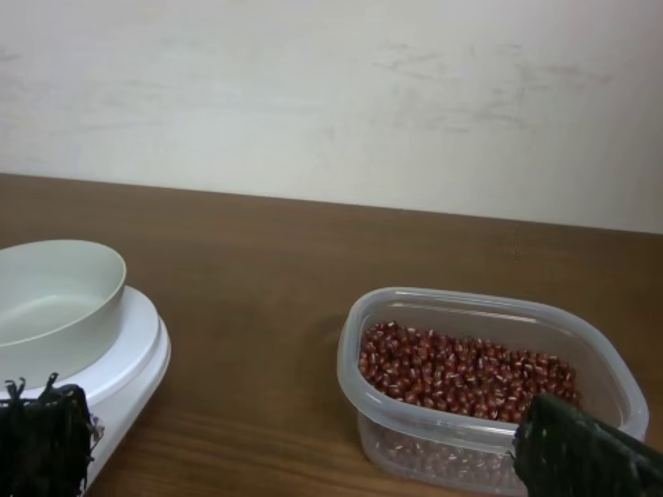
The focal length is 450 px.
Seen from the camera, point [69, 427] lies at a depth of 84 millimetres.
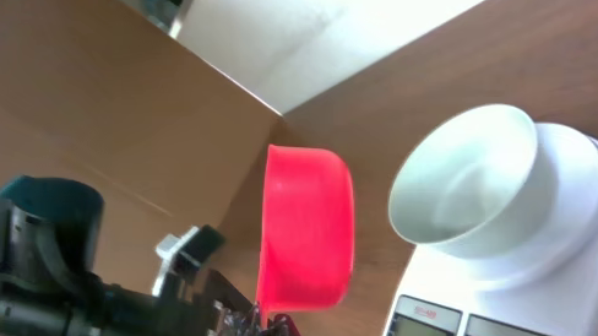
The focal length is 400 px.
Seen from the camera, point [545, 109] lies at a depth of 387 millimetres.
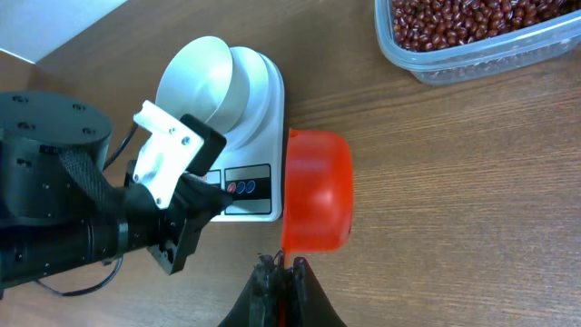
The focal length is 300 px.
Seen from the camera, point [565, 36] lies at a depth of 182 millimetres.
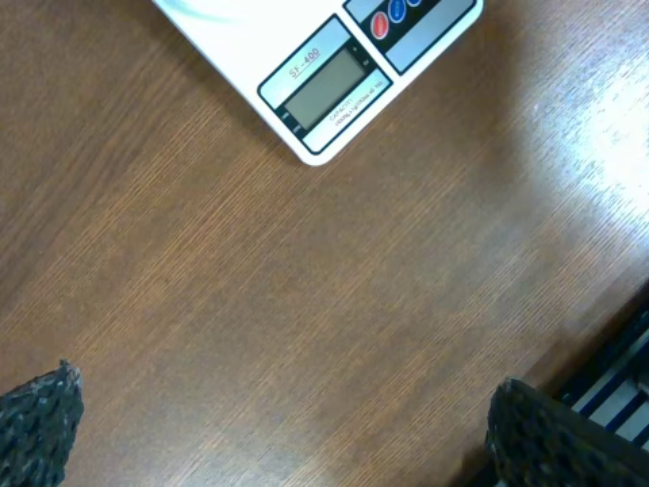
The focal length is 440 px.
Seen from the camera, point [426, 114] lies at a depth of 297 millimetres.
